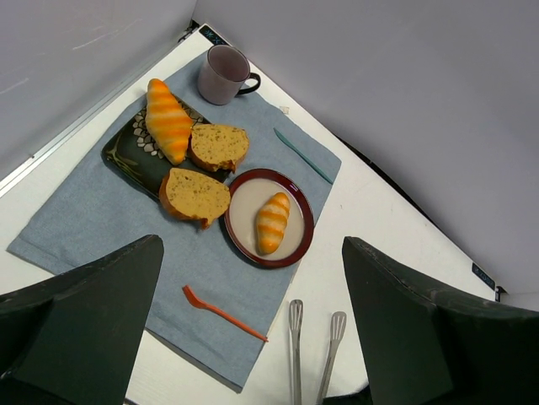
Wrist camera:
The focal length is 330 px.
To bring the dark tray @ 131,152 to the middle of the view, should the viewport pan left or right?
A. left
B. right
A.
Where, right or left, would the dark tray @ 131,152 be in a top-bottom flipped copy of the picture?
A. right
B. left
B.
